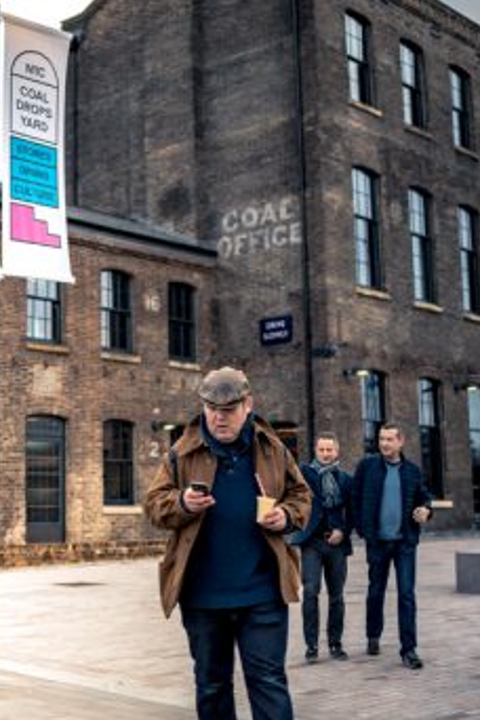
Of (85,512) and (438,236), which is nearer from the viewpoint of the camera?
(85,512)

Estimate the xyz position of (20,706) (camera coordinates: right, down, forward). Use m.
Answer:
(-1.34, 2.11, 7.54)

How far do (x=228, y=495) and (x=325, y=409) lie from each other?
70.0 ft

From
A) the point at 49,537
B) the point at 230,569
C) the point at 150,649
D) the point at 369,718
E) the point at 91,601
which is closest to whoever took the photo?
the point at 230,569

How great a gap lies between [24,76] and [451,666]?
214 inches

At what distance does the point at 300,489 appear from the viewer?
5373mm

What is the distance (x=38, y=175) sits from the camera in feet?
29.6

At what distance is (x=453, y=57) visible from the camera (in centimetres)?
3220

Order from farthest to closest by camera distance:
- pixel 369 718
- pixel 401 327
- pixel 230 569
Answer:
pixel 401 327 > pixel 369 718 > pixel 230 569

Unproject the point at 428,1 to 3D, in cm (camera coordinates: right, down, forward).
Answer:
(486, -925, 3124)

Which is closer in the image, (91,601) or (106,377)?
(91,601)

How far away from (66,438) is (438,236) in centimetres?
1151

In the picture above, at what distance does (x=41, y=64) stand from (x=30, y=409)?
15.5m

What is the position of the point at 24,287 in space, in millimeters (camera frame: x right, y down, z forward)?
(-4311, -1451, 24251)

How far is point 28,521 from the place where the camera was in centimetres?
2383

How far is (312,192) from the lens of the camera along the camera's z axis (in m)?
27.0

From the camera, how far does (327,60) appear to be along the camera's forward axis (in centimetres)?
2747

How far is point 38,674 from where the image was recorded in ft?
29.5

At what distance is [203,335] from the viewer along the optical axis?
2823 cm

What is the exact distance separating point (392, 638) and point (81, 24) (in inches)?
1023

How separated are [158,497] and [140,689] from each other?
3.59 meters

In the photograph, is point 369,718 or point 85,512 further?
point 85,512

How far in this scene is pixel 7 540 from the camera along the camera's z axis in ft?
76.1
